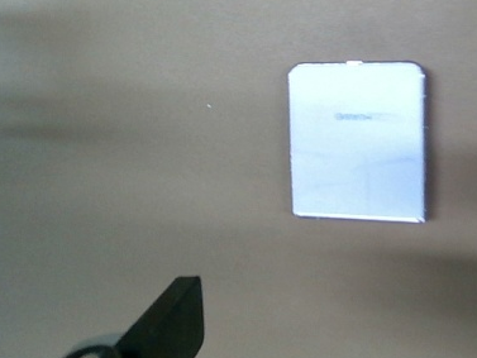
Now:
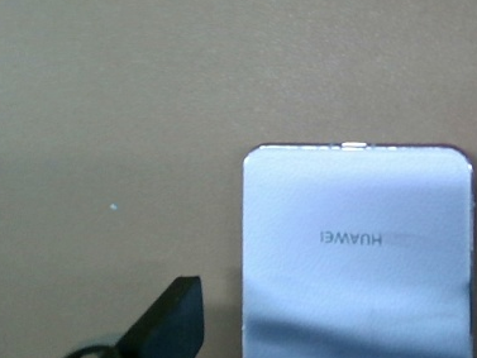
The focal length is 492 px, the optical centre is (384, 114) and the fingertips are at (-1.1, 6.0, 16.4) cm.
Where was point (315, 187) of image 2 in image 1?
[331, 87]
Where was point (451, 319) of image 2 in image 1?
[411, 162]
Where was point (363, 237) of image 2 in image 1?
[360, 116]
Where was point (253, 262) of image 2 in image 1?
[296, 132]
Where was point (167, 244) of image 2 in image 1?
[243, 128]
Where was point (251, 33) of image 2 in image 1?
out of view
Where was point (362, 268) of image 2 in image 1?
[360, 134]
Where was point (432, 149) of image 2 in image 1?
[400, 63]
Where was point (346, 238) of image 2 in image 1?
[350, 117]
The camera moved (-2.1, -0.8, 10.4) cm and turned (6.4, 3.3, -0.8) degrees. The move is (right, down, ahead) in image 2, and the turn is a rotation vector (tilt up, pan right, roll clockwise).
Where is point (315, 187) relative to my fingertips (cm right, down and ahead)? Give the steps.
In image 1: (331, 87)
Lens distortion: small
Without the rotation = (331, 87) rotated by (-6.4, -3.3, 0.8) degrees = (302, 141)
Parallax in y = 141 − 187 = -46 px
Pixels from centre = 141 − 114 = 27 px
Depth = (focal length × move down − pixels from centre × move ahead) / parallax = (492 × (-0.8) − 27 × 10.4) / (-46) = (-393.6 − 280.8) / (-46) = -674.4 / (-46) = 14.7 cm
Right of the camera = (x − centre x) × depth / focal length = (315 − 384) × 14.7 / 492 = -2.1 cm
Down from the camera = (y − centre y) × depth / focal length = (187 − 114) × 14.7 / 492 = 2.2 cm
From the fingertips = (right, down, depth) − fingertips = (-2.1, 2.2, 14.7) − (-1.1, 6.0, 16.4) = (-1.0, -3.8, -1.7) cm
Would closing now pinch that exact spot? no
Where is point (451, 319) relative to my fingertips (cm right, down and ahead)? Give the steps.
In image 1: (411, 162)
Lens distortion: small
Without the rotation = (411, 162) rotated by (-6.4, -3.3, 0.8) degrees = (382, 218)
Parallax in y = 218 − 319 = -101 px
Pixels from centre = 218 − 114 = 104 px
Depth = (focal length × move down − pixels from centre × move ahead) / parallax = (492 × (-0.8) − 104 × 10.4) / (-101) = (-393.6 − 1081.6) / (-101) = -1475.2 / (-101) = 14.6 cm
Right of the camera = (x − centre x) × depth / focal length = (451 − 384) × 14.6 / 492 = 2.0 cm
Down from the camera = (y − centre y) × depth / focal length = (319 − 114) × 14.6 / 492 = 6.1 cm
From the fingertips = (right, down, depth) − fingertips = (2.0, 6.1, 14.6) − (-1.1, 6.0, 16.4) = (3.1, 0.1, -1.8) cm
Would closing now pinch that exact spot? maybe
